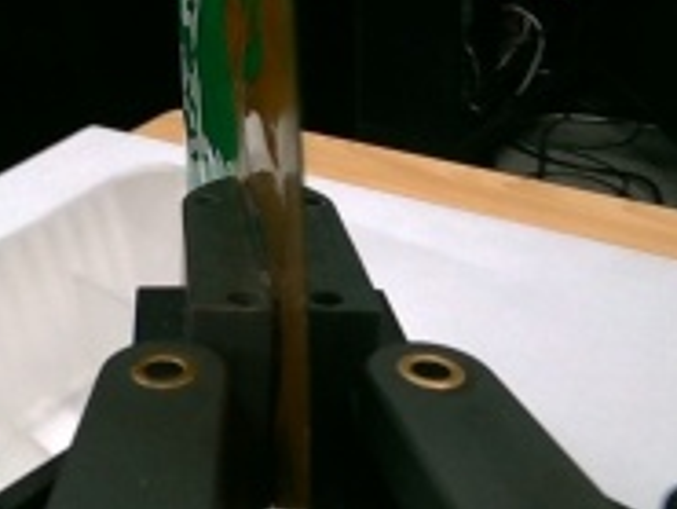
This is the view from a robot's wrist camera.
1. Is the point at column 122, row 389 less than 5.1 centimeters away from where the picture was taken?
No.
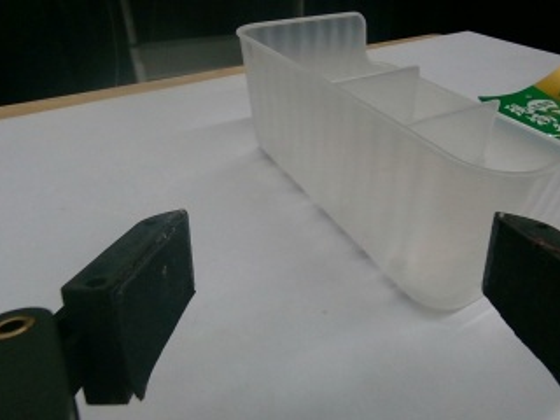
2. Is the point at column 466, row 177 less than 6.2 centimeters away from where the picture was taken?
No.
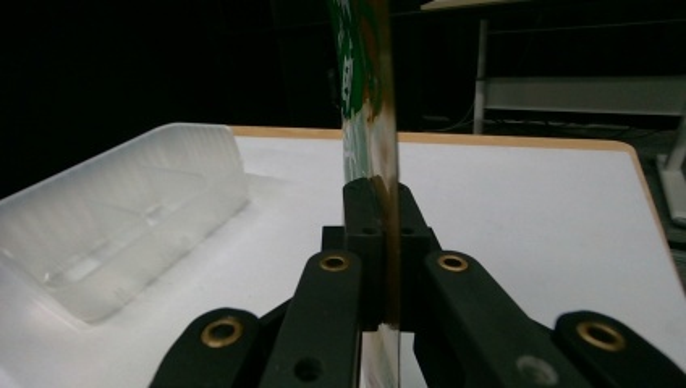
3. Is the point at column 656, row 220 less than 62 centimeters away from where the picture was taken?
Yes.
